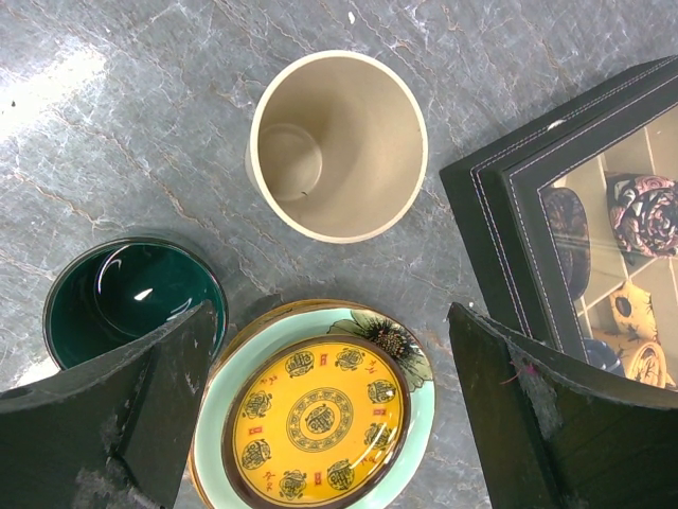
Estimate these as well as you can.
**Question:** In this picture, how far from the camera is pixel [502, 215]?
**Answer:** 30.8 cm

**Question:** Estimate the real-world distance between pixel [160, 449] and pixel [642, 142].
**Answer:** 40.3 cm

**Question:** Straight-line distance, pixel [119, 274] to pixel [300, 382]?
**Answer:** 15.0 cm

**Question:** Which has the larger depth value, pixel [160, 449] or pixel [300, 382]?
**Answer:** pixel [300, 382]

